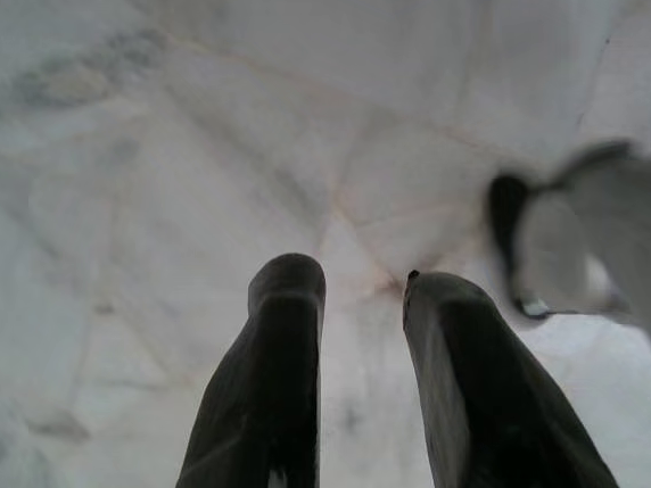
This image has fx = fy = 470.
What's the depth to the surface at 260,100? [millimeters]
636
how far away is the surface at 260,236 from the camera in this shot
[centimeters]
67.1
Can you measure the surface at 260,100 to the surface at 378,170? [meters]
0.190
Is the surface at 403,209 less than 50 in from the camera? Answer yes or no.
yes
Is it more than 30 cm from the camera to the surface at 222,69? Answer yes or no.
yes
